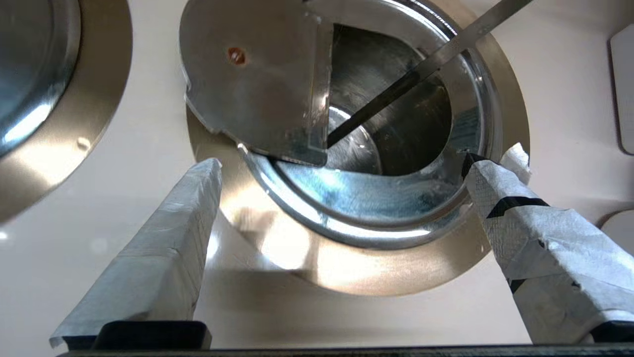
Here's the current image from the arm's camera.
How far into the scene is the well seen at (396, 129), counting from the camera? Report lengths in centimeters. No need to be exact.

Roughly 28 cm.

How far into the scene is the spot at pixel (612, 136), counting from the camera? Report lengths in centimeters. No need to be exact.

Roughly 31 cm.

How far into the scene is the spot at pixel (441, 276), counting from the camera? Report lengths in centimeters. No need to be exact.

Roughly 23 cm.

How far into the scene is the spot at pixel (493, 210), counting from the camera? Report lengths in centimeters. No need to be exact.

Roughly 10 cm.

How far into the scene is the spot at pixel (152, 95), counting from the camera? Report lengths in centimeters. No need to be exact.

Roughly 22 cm.

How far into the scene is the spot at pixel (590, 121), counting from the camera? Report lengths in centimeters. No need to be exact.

Roughly 31 cm.

